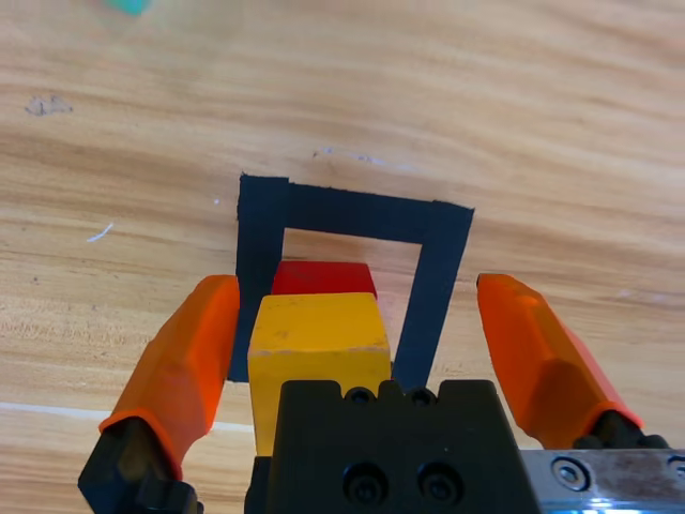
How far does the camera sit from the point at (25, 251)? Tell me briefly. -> Looking through the camera, the point at (25, 251) is about 182mm away.
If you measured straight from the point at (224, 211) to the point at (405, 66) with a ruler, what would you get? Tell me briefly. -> Measured point to point, the point at (224, 211) and the point at (405, 66) are 95mm apart.
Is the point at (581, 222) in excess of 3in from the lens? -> Yes
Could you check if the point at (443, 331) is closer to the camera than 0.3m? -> Yes
